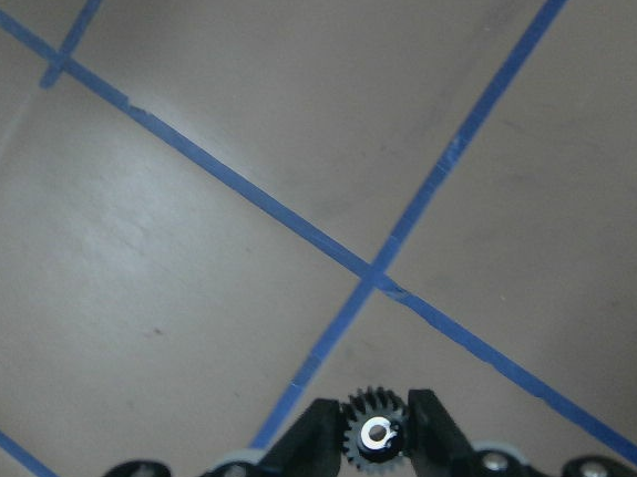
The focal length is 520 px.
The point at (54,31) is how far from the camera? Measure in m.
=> Roughly 0.345 m from the viewpoint.
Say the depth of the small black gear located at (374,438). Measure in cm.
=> The depth is 14.4 cm.
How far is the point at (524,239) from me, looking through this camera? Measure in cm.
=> It's about 30.2 cm away.
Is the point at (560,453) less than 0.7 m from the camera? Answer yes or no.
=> Yes.
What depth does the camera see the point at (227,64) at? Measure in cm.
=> It's about 32.7 cm away.
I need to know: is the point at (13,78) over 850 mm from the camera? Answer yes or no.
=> No.
